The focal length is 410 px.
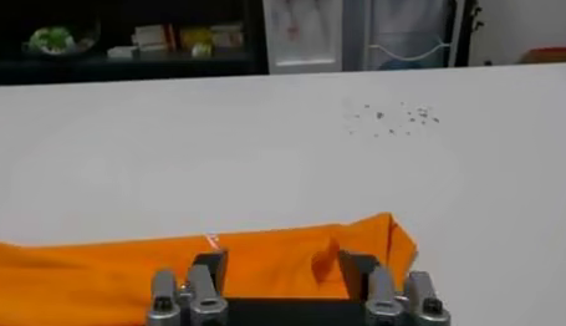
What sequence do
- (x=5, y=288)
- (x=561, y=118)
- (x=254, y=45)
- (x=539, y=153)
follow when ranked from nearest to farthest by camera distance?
(x=5, y=288) → (x=539, y=153) → (x=561, y=118) → (x=254, y=45)

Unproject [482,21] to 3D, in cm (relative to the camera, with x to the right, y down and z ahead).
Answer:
(83.4, -59.3, 176.6)

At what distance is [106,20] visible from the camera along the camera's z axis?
6.545ft

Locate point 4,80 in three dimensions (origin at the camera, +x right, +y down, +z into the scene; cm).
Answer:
(-154.8, -45.9, 220.4)

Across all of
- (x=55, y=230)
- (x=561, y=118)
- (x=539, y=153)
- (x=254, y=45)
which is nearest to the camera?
(x=55, y=230)

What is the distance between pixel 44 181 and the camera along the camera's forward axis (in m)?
0.473

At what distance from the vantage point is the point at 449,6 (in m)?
1.727

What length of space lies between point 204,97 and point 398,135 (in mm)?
300

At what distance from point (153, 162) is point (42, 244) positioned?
152mm

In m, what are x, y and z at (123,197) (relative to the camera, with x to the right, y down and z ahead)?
(-0.172, 0.037, 0.436)

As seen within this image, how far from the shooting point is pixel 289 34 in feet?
5.273

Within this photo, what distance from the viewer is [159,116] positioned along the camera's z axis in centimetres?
59.2

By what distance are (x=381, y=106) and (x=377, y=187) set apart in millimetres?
182

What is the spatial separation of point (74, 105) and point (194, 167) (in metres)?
0.311

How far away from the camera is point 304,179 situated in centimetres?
44.0

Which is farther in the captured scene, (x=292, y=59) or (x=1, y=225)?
(x=292, y=59)

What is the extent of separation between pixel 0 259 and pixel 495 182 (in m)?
0.473

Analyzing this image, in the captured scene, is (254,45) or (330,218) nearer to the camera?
(330,218)

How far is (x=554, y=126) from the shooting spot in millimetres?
491

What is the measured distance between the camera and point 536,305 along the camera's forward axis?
29.6 cm

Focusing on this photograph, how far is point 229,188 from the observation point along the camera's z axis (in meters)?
0.436

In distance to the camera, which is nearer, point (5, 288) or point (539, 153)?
point (5, 288)

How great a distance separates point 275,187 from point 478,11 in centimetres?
160.4
